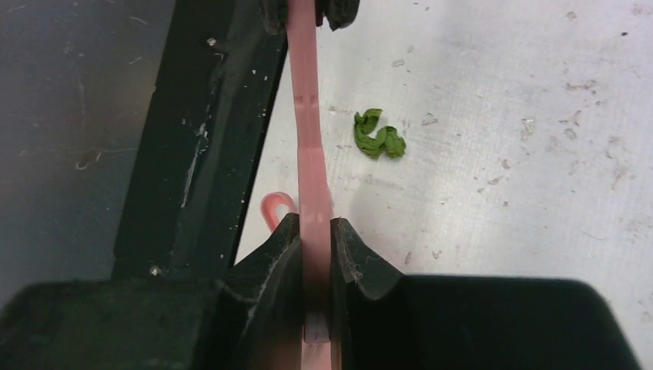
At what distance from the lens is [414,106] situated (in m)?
0.299

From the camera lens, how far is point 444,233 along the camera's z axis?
286mm

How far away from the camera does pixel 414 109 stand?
299 mm

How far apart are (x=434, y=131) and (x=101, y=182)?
351mm

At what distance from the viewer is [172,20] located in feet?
1.183

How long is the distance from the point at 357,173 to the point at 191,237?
17.9cm

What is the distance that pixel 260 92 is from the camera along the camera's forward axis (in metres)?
0.332

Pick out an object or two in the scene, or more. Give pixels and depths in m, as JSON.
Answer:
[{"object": "pink handle", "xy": [308, 131], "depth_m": 0.119}, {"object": "green scrap", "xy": [379, 136], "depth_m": 0.280}]

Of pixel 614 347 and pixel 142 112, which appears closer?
pixel 614 347

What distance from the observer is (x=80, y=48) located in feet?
1.264

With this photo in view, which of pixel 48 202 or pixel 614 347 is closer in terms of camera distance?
pixel 614 347

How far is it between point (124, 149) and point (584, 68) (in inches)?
17.46

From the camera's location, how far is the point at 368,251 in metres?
0.101

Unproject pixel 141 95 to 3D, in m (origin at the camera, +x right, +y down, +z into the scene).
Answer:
(-0.199, -0.097, 0.361)

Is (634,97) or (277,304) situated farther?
(634,97)

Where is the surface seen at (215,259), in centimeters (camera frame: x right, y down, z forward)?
(-10.7, 7.4, 32.9)

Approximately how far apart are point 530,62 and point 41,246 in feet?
1.751

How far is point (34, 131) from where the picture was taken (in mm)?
390
